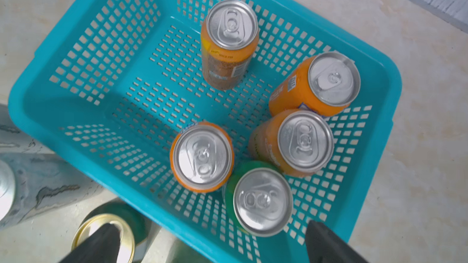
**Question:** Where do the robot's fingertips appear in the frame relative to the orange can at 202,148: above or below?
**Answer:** Below

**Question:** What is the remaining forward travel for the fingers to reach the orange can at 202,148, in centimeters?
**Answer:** 9.0

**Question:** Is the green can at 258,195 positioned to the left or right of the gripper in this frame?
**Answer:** right

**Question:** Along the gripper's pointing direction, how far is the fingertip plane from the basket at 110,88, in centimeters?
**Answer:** 21.0

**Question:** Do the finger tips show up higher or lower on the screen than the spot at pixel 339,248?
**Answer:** Higher

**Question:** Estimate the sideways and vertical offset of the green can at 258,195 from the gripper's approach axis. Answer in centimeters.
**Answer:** right: 3.9, then down: 5.8

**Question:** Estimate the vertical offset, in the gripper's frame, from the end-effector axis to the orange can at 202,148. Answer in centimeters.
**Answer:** down: 2.5

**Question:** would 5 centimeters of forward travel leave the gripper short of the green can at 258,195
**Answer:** Yes

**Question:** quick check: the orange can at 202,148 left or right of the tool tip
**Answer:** left

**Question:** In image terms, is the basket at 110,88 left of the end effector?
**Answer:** Yes

